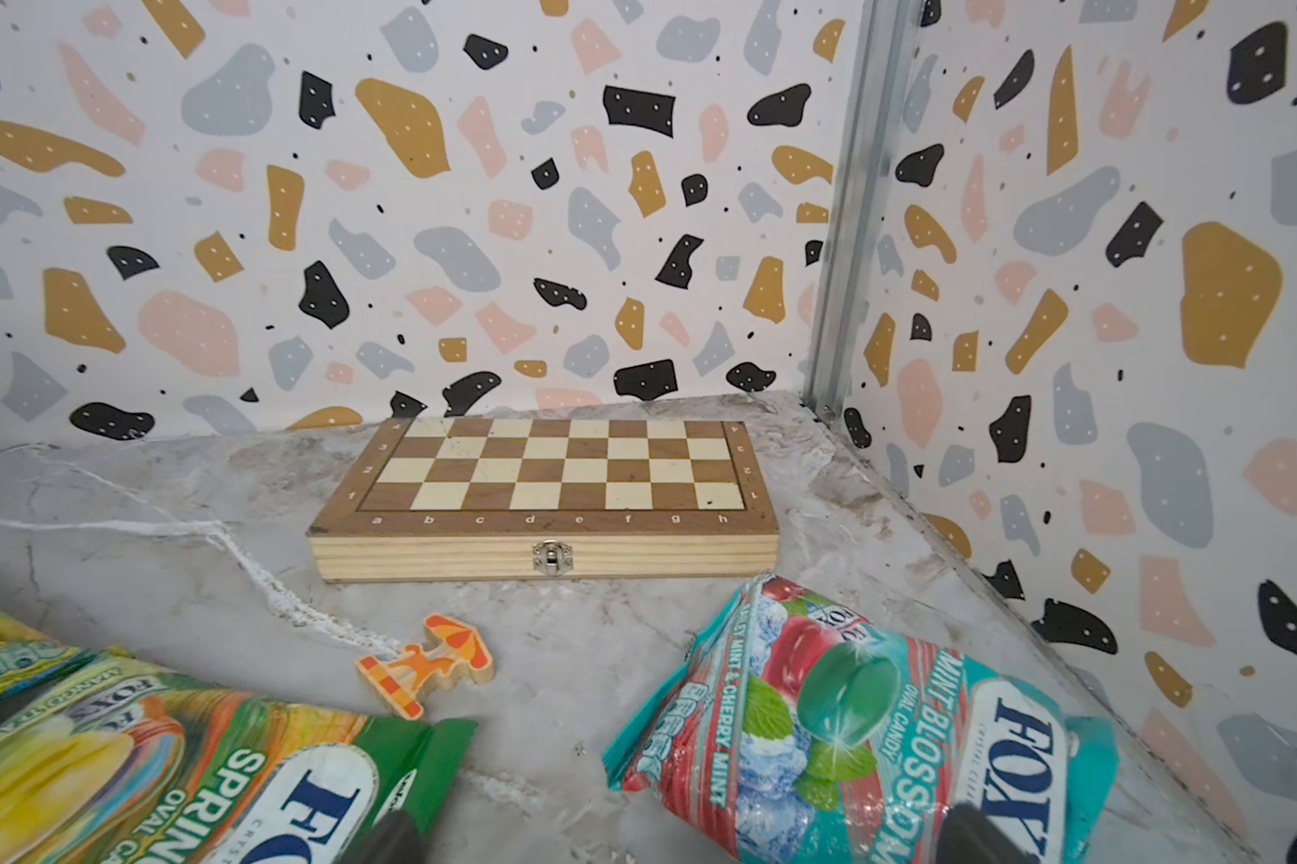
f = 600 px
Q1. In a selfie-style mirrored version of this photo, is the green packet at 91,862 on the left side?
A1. no

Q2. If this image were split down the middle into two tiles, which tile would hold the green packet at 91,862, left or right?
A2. left

